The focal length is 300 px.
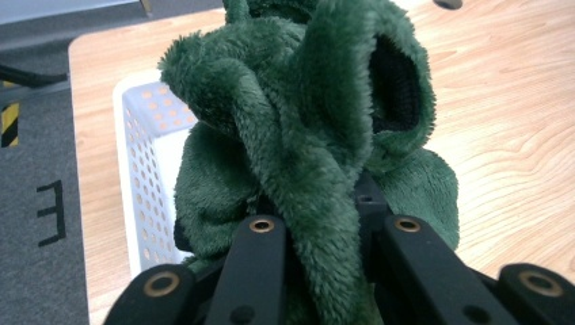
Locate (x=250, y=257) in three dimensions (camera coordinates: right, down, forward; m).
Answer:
(-0.008, 0.021, 0.063)

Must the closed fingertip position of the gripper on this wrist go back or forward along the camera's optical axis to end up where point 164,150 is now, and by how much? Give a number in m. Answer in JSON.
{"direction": "forward", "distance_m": 0.192}

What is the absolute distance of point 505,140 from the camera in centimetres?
33.8

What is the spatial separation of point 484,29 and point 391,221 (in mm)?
492

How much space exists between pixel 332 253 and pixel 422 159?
0.202ft

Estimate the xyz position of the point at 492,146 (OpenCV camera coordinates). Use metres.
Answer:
(0.233, -0.018, 0.332)

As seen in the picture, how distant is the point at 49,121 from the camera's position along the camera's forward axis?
1023 mm

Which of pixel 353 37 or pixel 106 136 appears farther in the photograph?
pixel 106 136

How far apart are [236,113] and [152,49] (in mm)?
359

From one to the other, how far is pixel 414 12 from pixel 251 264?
1.620 feet

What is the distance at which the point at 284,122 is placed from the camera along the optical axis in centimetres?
8.2

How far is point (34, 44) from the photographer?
46.57 inches

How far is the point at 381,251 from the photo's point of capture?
0.243ft

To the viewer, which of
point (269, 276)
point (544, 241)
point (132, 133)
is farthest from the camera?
point (544, 241)

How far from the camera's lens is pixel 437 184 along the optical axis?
10.7cm

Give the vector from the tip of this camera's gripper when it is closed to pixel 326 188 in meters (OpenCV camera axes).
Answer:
(0.000, -0.001, -0.037)

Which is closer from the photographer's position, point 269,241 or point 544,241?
point 269,241

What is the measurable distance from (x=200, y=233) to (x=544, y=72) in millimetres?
502

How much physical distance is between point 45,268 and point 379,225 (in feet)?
3.422

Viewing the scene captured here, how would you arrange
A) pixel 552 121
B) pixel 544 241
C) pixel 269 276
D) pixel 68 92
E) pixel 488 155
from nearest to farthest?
pixel 269 276 < pixel 544 241 < pixel 488 155 < pixel 552 121 < pixel 68 92

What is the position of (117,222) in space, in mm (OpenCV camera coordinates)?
(-158, 56, 271)

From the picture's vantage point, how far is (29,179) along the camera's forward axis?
923mm

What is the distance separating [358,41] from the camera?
2.66 inches

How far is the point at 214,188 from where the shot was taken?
0.096 metres

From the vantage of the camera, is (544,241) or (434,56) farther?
(434,56)

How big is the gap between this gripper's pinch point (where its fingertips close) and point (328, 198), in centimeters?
3.7

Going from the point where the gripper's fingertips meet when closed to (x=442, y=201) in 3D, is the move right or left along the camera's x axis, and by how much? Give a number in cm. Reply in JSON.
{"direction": "right", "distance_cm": 4.6}
